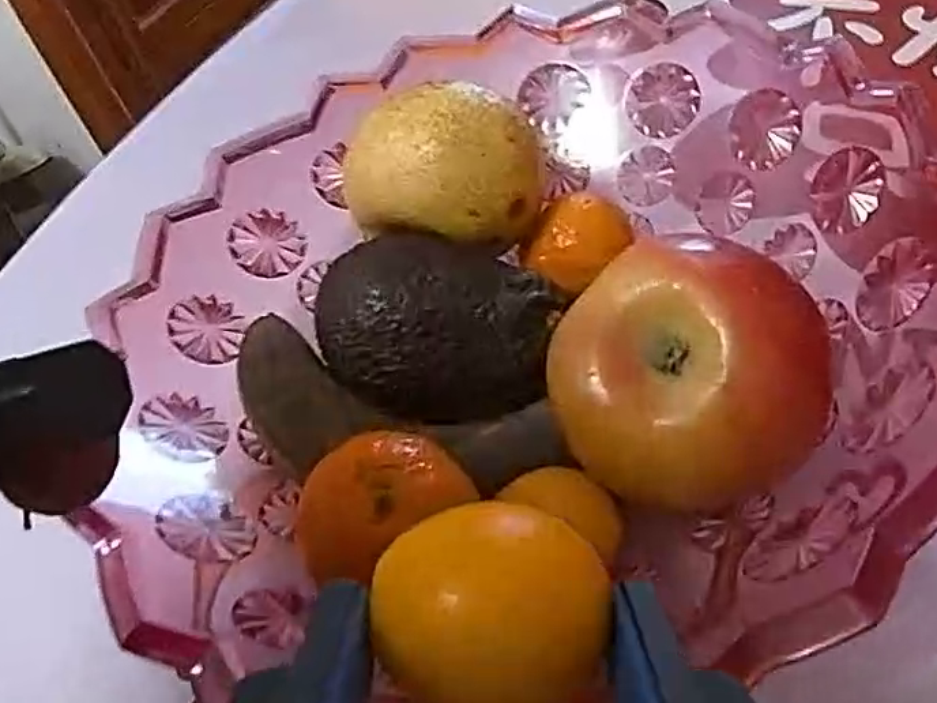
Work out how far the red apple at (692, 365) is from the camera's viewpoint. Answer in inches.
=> 7.2 in
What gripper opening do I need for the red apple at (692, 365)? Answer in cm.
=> 6.6 cm
